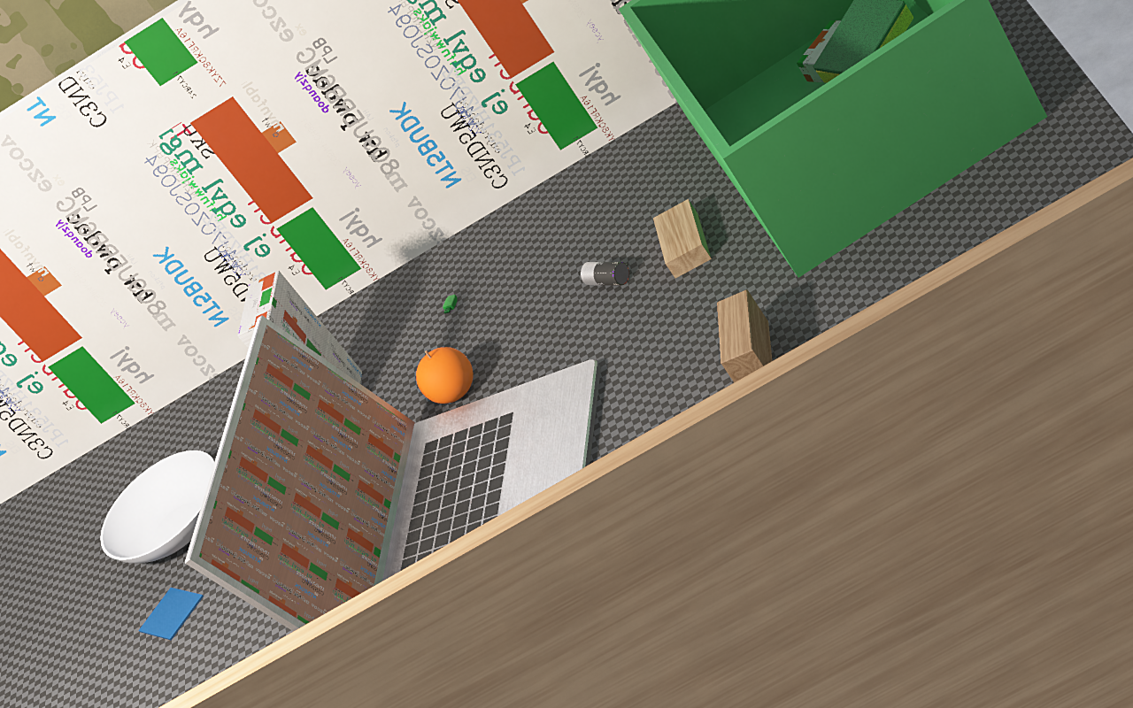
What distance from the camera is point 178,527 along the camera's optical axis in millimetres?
2460

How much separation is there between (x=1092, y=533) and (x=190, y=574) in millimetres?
1092

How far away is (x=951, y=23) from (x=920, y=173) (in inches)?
6.41

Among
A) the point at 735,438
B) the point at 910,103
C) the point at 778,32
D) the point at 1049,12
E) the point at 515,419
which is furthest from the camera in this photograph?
the point at 1049,12

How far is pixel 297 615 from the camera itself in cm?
205.9

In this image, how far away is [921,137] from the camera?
213.6 cm

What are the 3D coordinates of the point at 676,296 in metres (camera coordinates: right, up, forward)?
(0.118, 0.061, 2.274)

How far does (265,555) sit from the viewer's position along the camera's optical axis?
207.2cm

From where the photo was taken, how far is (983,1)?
6.801 feet

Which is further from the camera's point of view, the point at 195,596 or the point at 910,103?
the point at 195,596

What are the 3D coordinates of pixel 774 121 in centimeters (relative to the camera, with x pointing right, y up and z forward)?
(20.5, 22.9, 209.2)

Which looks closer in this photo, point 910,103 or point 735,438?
point 735,438

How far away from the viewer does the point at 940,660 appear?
175.1 centimetres

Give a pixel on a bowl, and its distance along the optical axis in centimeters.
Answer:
[158,509], 250.2 centimeters

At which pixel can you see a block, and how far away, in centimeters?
(682, 238), 230.5 centimeters

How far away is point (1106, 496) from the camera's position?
5.506 ft

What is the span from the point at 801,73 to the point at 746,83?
0.07m

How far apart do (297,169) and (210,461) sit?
37.9 cm

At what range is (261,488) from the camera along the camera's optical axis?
211.6 centimetres
